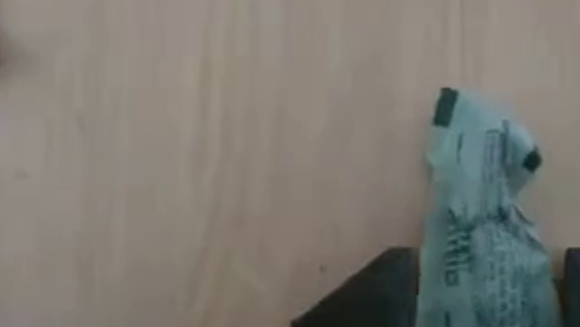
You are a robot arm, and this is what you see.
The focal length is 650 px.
Estimate the distance between the camera and the crumpled sachet at (x=483, y=232).
Approx. 4.1 in

How far is the point at (x=28, y=16) located from the crumpled sachet at (x=483, y=232)?
Approx. 3.6 in

Please tell me the depth of the point at (x=200, y=216) as seen from the camera.
Approx. 4.7 in

camera to the point at (x=182, y=64) distance pls
Approx. 4.8 in

Where along the depth axis is the point at (x=419, y=250), counting from the camera?
Approx. 4.3 in

Would the point at (x=168, y=240) be more than 2.8 in from the camera in this shot? Write 1 for yes and 0 for no.
1

